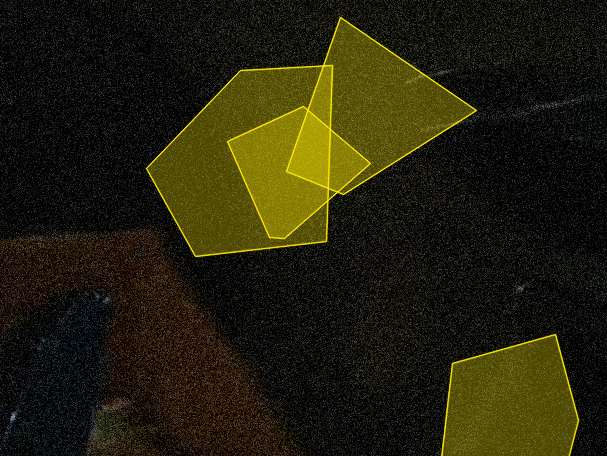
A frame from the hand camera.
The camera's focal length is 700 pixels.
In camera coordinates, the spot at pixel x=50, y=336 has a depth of 9 centimeters.
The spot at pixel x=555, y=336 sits 10 centimeters from the camera.
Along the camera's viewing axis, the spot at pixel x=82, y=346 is 10 centimeters out.
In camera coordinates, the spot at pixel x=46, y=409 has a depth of 8 centimeters.
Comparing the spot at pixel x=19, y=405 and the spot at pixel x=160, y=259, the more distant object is the spot at pixel x=160, y=259.
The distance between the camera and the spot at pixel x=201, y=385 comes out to 54 centimeters.
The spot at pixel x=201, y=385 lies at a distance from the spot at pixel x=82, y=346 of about 46 centimeters.
